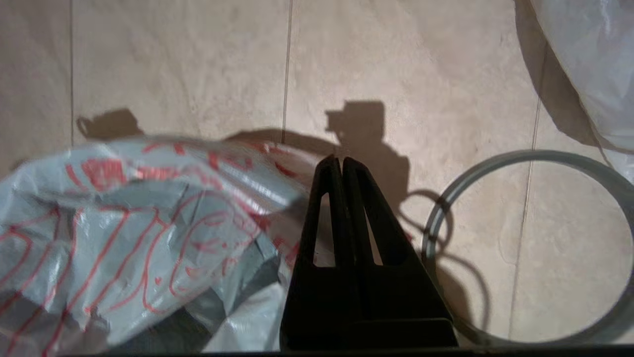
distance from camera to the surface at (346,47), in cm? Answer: Approximately 39.2 cm.
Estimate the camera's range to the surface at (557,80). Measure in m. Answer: Approximately 0.369 m.
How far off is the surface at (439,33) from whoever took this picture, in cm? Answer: Approximately 37.9 cm.
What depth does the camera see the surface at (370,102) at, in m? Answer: Approximately 0.395 m.
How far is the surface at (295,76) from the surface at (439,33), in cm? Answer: Approximately 18.0 cm.
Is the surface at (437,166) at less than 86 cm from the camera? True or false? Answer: True.
